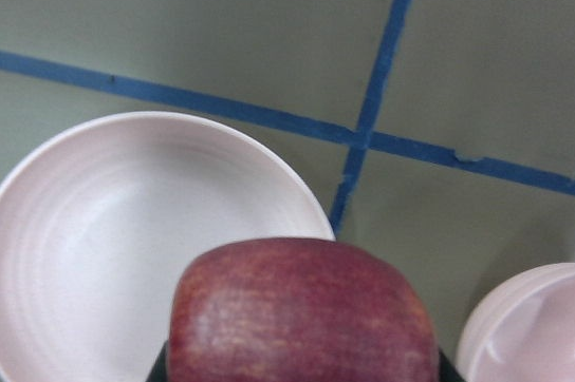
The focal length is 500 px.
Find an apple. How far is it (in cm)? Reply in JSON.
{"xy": [302, 364], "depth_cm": 10.5}
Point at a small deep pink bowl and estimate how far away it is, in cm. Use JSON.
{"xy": [523, 348], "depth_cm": 31.5}
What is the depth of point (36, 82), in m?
0.263
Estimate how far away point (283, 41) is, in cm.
26.0
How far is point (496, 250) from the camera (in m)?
0.295
